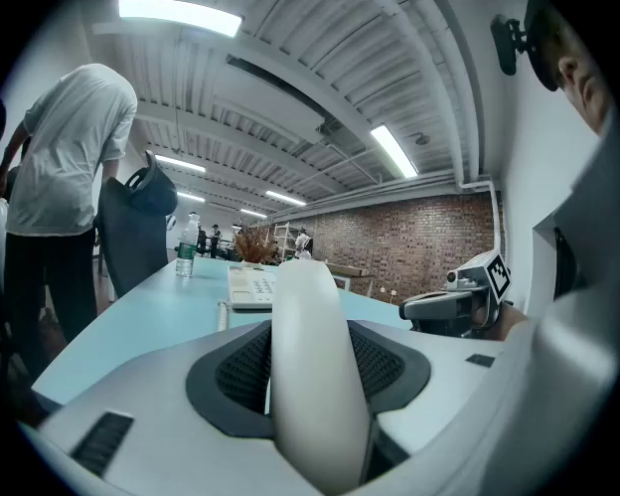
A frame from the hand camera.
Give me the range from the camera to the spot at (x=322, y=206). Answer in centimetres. 444
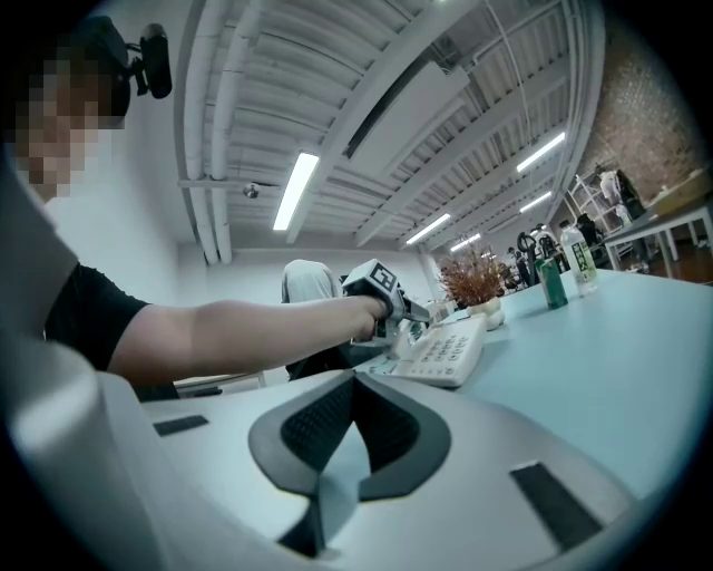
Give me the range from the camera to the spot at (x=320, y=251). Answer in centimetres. 325
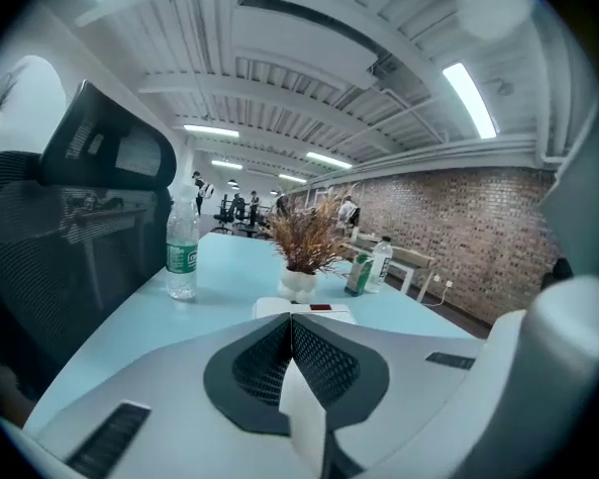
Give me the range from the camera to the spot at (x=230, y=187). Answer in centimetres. 442
